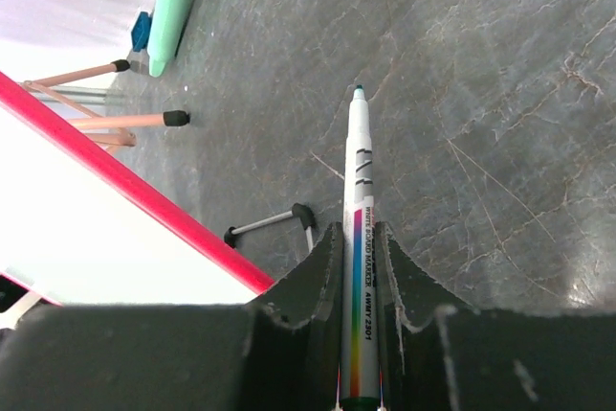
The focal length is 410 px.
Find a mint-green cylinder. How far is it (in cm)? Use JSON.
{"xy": [170, 32], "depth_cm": 48.8}
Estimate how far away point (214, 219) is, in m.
0.465
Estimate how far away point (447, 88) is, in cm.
22.3
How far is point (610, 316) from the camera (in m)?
0.034
